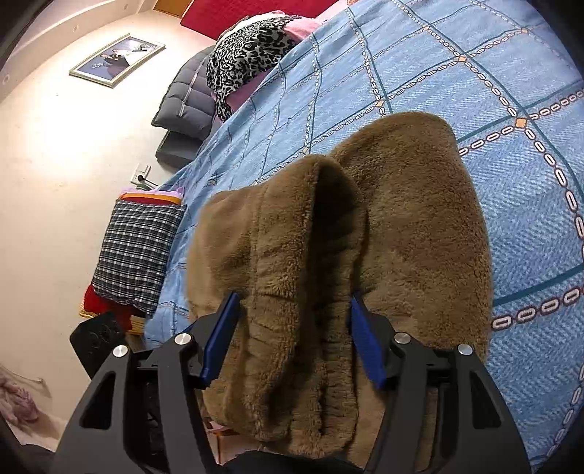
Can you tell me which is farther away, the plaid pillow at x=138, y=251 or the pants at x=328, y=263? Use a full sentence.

Of the plaid pillow at x=138, y=251 and the pants at x=328, y=263, the one farther from the camera is the plaid pillow.

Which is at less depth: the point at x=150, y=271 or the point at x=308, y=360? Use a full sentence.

Weighing the point at x=150, y=271 against the point at x=308, y=360 for camera distance, the nearer is the point at x=308, y=360.

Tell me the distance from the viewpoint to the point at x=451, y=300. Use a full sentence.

The distance between the lens and the point at x=451, y=300 is 7.7 centimetres.

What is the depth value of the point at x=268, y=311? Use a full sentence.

From where the picture was taken, the point at x=268, y=311 is about 10.0 centimetres away.

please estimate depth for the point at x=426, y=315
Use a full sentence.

The distance between the lens and the point at x=426, y=315 is 8.2 centimetres.

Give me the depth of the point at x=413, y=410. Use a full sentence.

Looking through the camera, the point at x=413, y=410 is about 4.1 centimetres away.

